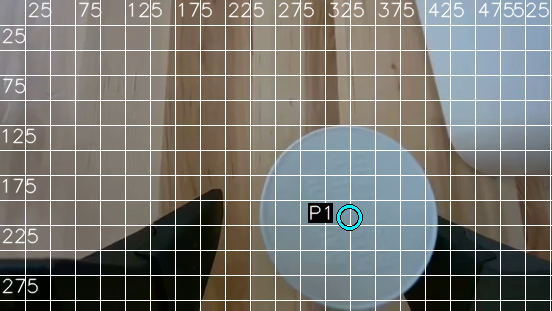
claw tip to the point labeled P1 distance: 0.04 m
